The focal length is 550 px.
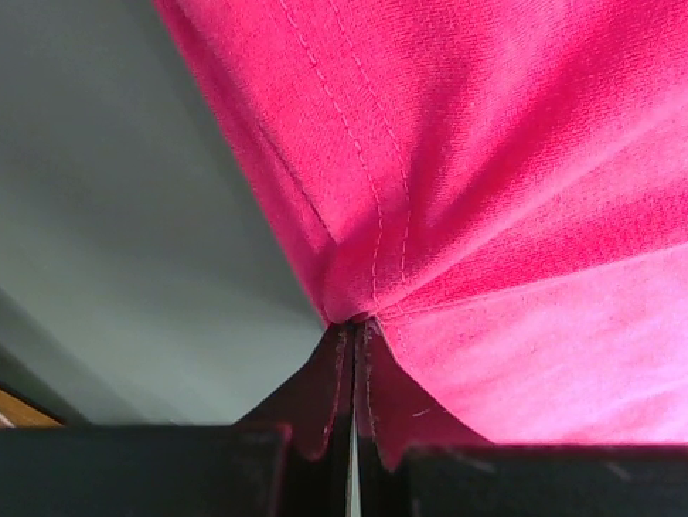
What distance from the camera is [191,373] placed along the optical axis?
0.170 m

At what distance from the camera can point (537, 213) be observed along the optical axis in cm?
12.3

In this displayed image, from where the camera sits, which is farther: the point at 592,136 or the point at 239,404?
the point at 239,404

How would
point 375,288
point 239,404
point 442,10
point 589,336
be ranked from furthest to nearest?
point 239,404 > point 589,336 > point 375,288 > point 442,10

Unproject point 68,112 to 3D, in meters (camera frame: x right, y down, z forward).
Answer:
(-0.052, -0.028, 0.105)

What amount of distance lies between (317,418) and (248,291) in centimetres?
6.7

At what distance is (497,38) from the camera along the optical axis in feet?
0.313

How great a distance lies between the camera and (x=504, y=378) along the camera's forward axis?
0.176m

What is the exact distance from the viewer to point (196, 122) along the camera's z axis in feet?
0.352

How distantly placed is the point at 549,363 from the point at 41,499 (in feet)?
0.533

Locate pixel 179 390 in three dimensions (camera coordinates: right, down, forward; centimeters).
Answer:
(-5.3, 4.2, 17.7)

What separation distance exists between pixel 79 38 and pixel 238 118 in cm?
3.0

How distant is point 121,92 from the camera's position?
10.2cm

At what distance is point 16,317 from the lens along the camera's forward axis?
148 mm

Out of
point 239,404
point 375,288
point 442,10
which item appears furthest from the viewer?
point 239,404

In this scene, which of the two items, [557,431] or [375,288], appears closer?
[375,288]

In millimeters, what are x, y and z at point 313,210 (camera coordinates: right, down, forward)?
(-7, -11, 123)

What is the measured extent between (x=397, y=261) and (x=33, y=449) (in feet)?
0.328

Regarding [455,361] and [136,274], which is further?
[455,361]

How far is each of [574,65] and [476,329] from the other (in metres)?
0.078

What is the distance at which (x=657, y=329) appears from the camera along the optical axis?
0.159 metres

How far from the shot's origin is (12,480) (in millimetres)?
33
